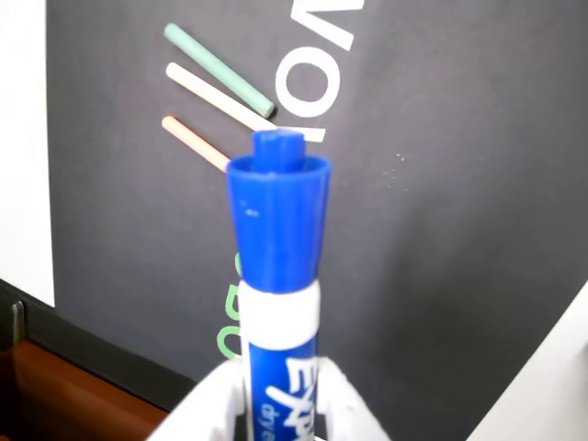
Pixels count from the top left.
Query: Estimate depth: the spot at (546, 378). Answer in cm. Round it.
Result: 22
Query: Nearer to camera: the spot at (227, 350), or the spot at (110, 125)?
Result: spot at (110, 125)
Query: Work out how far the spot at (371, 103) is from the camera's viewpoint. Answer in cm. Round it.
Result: 19
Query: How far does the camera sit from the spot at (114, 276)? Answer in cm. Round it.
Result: 29
